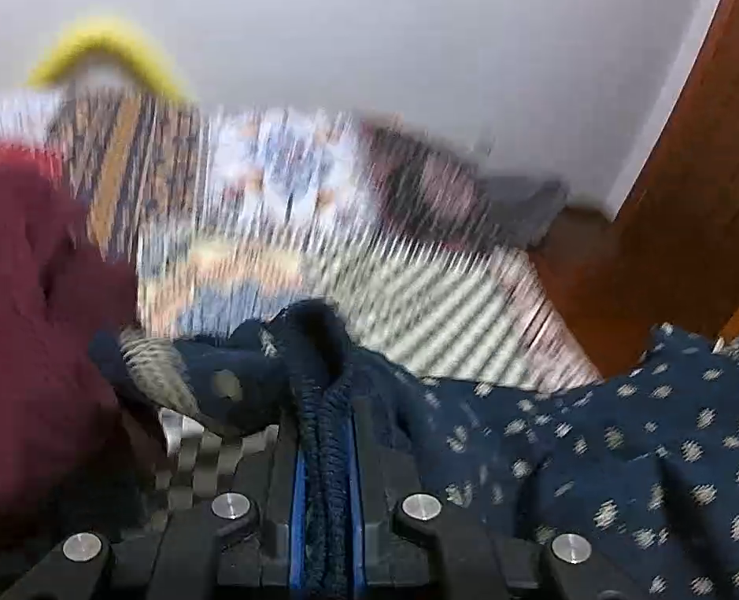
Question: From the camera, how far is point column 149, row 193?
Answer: 17.4in

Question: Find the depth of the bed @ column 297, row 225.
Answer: 19.5in

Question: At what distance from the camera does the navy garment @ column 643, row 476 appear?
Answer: 5.8in

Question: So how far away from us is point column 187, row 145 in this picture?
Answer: 19.4in

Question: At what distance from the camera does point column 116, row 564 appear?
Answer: 2.4in

